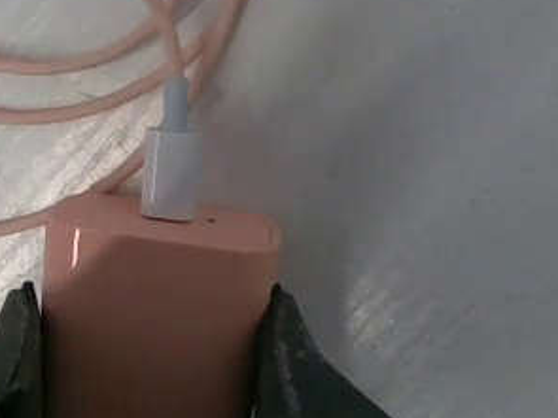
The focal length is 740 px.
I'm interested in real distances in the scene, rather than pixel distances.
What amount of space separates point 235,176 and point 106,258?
1.47 inches

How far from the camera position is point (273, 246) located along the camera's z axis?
0.429 feet

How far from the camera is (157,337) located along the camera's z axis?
0.416ft

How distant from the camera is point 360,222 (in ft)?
0.506

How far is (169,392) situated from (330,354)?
43 millimetres

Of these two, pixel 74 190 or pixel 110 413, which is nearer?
pixel 110 413

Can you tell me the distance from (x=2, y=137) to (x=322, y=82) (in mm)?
67

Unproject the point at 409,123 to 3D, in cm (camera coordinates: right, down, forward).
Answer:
(2.6, -1.7, 15.1)

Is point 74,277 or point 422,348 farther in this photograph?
point 422,348

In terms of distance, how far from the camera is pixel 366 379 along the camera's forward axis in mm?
161

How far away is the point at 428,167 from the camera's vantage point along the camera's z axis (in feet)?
0.500

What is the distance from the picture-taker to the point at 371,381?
161 millimetres

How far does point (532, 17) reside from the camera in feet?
0.484

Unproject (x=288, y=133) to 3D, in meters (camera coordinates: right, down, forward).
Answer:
(0.002, -0.015, 0.151)

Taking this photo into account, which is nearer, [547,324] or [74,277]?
[74,277]

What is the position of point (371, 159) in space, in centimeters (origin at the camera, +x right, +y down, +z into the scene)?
(1.8, -1.0, 15.2)

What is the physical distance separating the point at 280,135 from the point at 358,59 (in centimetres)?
2.1

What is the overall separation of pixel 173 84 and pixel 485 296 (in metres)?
0.077

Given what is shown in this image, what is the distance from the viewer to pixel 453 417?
6.38 inches

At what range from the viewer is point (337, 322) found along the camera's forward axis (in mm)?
158

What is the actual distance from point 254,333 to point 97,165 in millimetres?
51
